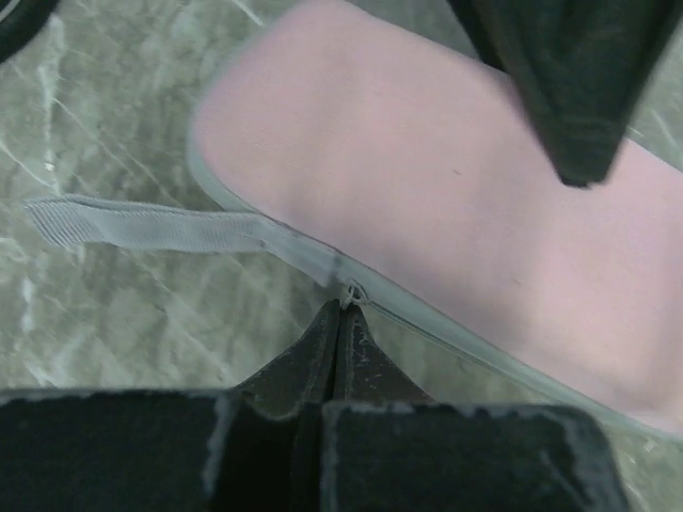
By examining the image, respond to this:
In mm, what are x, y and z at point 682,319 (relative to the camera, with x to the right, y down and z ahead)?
(93, 17, 120)

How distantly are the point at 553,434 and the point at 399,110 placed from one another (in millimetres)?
112

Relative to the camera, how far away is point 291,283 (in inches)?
6.55

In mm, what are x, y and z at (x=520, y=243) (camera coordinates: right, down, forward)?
(49, -3, 123)

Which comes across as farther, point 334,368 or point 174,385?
point 174,385

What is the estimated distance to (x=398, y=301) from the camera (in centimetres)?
13.0

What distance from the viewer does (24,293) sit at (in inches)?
6.37

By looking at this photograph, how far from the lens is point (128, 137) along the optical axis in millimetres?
177

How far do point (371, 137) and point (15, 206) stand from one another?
0.435 feet

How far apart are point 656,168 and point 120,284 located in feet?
0.580

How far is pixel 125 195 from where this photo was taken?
0.172 m

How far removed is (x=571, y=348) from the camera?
0.389ft

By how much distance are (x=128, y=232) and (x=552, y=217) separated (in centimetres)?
13.6

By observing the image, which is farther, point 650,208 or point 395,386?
point 650,208

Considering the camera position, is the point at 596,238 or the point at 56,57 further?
the point at 56,57

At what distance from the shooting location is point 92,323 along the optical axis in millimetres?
160

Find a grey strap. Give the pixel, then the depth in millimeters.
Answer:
[146,226], 159 millimeters

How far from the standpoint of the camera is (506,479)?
0.099 ft
